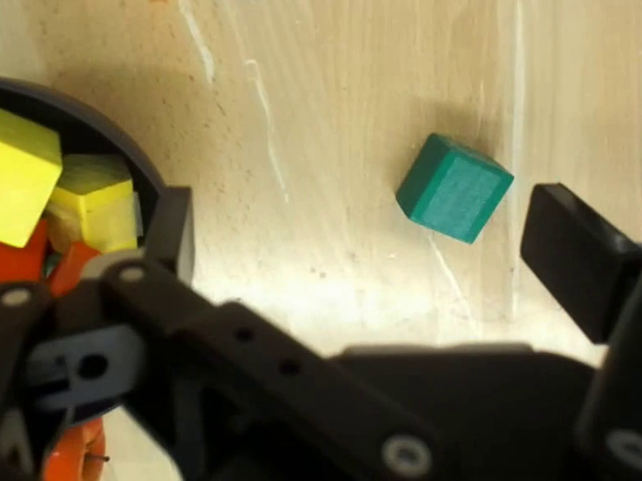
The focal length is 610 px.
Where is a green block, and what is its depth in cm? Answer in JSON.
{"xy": [455, 186], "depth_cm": 29.1}
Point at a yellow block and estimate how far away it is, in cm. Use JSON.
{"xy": [91, 197], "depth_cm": 26.6}
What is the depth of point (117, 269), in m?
0.113
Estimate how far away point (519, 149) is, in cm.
31.6
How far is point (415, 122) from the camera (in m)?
0.307
